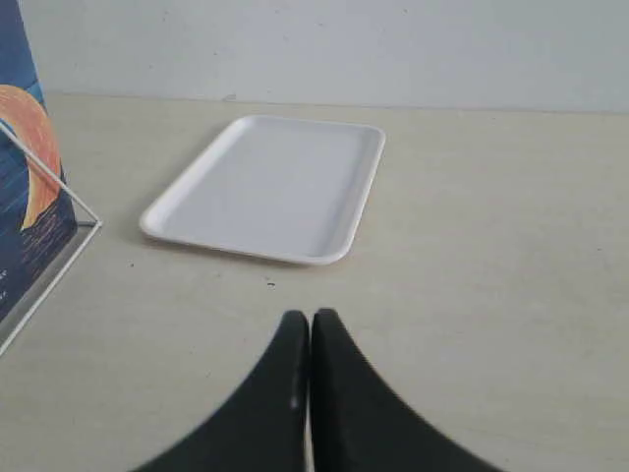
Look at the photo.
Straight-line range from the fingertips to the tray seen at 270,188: 0.38 m.
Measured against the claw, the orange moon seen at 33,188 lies left.
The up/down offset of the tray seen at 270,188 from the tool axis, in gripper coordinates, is 0.07 m down.
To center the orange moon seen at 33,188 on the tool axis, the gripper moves 0.21 m left and 0.04 m down.
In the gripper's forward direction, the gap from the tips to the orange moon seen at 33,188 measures 0.26 m.
